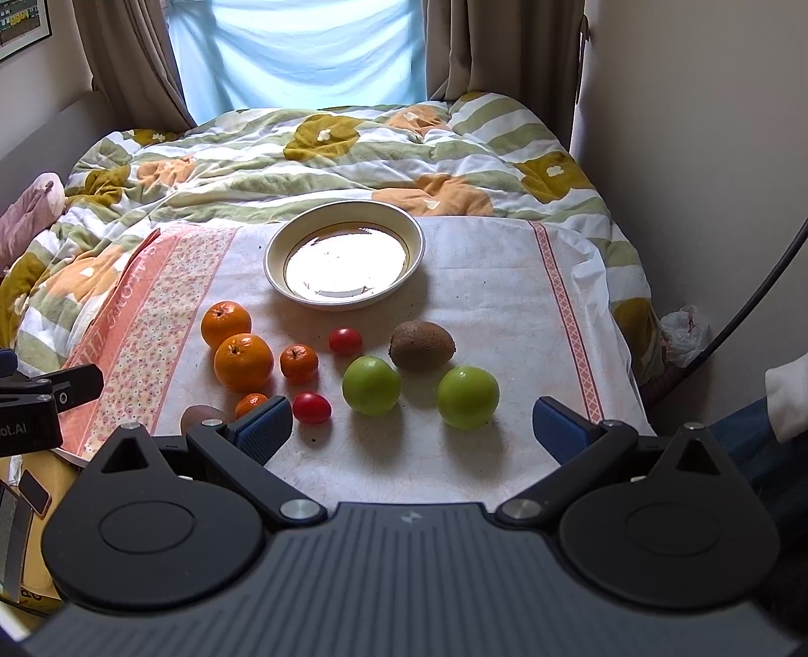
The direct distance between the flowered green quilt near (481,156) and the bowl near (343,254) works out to 25.2 in.
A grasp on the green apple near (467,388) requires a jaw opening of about 2.1 in.
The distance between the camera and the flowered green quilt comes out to 37.2 in.
